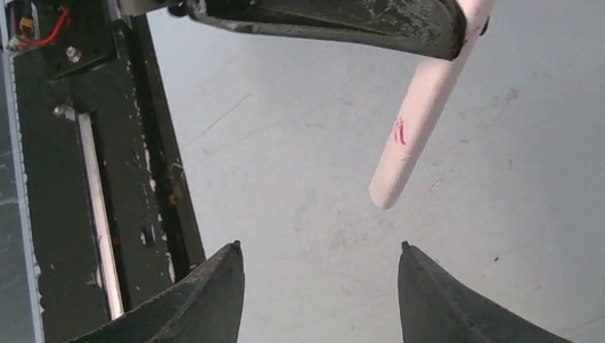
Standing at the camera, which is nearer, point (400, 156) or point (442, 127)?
point (400, 156)

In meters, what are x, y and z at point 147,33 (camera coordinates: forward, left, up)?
(0.477, 0.145, 0.129)

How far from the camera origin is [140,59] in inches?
18.48

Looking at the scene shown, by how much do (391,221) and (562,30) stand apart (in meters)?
0.200

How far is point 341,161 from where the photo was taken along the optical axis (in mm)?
388

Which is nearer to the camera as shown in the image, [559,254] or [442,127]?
[559,254]

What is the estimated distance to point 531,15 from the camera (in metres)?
0.385

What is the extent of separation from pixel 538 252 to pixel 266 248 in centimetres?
19.9

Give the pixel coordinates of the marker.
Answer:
[436, 84]

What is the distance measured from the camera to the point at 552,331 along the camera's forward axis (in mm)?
314

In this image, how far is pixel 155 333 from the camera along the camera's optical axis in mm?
81

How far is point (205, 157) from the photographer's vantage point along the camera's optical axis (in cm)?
41.9

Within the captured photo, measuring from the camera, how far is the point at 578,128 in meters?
0.350

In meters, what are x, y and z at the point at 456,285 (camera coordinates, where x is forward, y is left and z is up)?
(0.107, -0.034, -0.025)

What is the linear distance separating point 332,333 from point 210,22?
0.256 meters

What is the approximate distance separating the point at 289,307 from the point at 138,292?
126 mm

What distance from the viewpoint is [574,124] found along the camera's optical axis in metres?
0.352

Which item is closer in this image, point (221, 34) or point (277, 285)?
point (277, 285)
